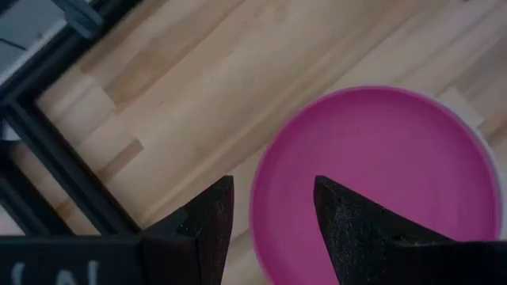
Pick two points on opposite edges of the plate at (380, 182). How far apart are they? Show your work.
True size ≈ 19.6 cm
Edges: (250, 212), (484, 145)
Size in the image = sqrt((484 - 250)^2 + (212 - 145)^2) = 243 px
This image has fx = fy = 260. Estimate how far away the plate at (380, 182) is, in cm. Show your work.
Distance from the camera = focal length * true size / size in the image = 260 * 19.6 / 243 = 21.0 cm
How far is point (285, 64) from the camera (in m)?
0.24
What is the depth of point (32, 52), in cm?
22.2
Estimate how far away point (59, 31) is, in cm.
21.7
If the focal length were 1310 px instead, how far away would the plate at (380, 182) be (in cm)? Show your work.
Distance from the camera = focal length * true size / size in the image = 1310 * 19.6 / 243 = 105.7 cm
